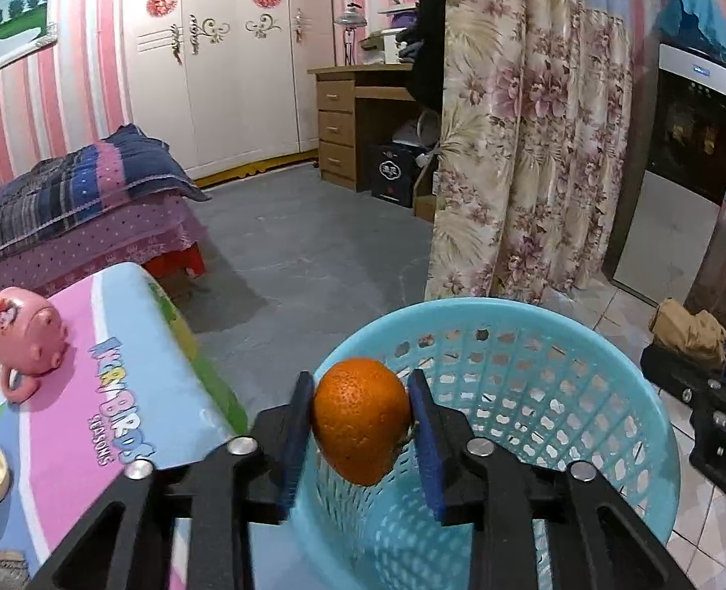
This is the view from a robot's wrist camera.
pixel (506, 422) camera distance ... 31.0 centimeters
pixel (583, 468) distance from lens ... 6.2 centimeters
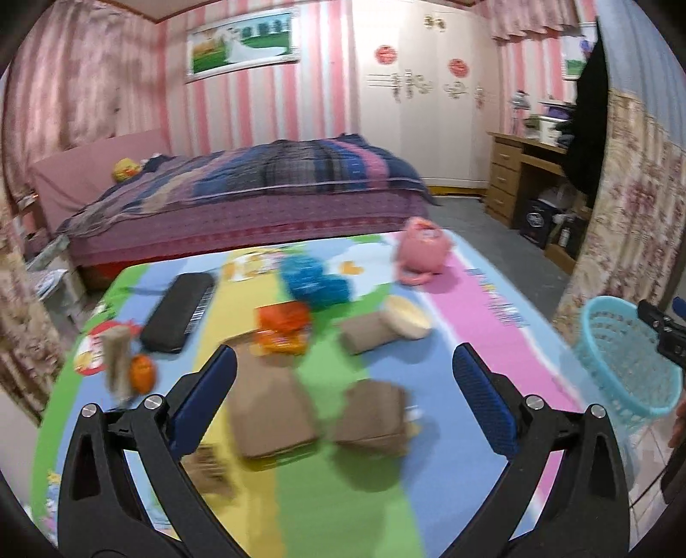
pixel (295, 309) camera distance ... 30.0 centimeters
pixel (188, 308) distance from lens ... 31.5 centimeters
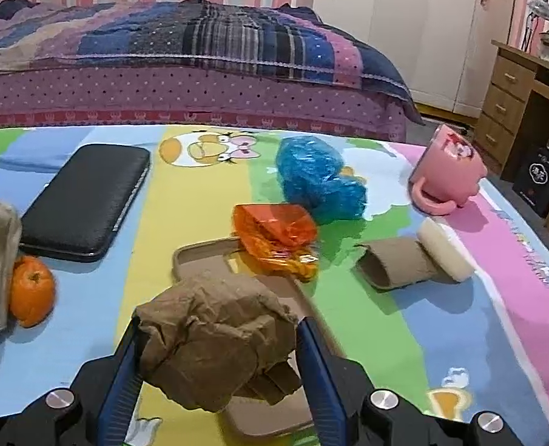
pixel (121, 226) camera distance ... 28.2 centimeters
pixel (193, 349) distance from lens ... 9.8 centimeters
